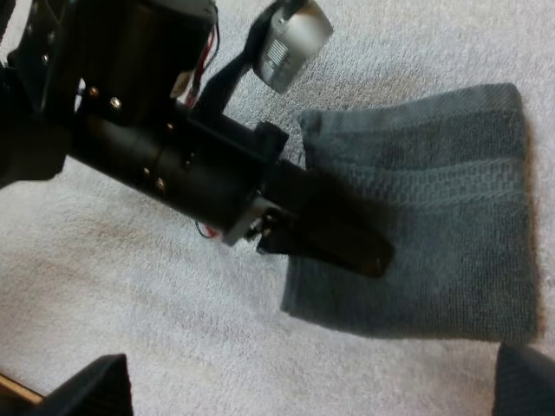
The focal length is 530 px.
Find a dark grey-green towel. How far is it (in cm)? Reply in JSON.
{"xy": [434, 165], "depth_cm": 35.9}
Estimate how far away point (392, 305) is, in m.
0.346
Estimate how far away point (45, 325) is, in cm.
49.9
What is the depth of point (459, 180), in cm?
34.9
